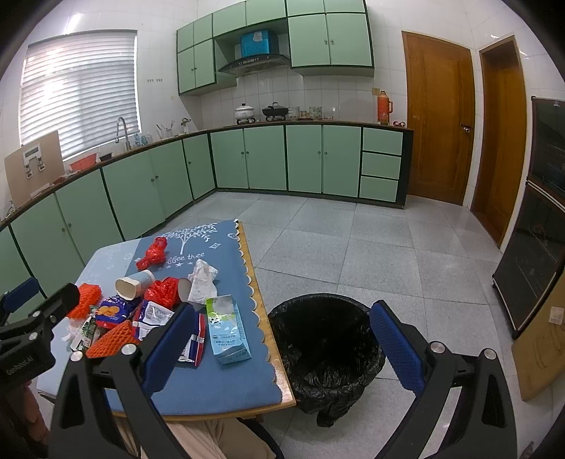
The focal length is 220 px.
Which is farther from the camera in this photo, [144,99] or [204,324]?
[144,99]

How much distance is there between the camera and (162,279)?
1.493ft

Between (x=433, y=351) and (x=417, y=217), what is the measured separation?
6.951 feet

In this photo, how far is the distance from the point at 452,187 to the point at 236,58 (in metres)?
3.225

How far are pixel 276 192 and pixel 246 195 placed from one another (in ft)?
1.166

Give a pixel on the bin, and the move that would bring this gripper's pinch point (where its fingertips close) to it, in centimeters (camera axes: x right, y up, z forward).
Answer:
[327, 350], offset (15.8, -35.6, 57.2)

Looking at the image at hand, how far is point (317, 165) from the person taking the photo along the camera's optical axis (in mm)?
2008

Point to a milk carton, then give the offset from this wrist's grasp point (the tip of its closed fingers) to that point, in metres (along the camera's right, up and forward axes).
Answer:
(226, 330), offset (-0.091, -0.107, 0.190)

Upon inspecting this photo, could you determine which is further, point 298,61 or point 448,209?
point 448,209

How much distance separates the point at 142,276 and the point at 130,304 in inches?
2.70

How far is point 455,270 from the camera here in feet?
3.637

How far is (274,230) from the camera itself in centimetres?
168.9

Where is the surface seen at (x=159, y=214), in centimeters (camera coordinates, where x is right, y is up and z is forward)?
(-115.8, 24.8, 180.1)

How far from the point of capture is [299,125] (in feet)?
6.076

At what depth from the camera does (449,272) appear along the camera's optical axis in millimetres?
1103

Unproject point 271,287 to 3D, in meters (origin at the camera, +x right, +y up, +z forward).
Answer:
(-0.062, -0.253, 1.152)

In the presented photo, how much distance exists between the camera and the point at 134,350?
6.3cm

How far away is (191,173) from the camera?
2.127 m

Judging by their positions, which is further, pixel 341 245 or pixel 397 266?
pixel 341 245
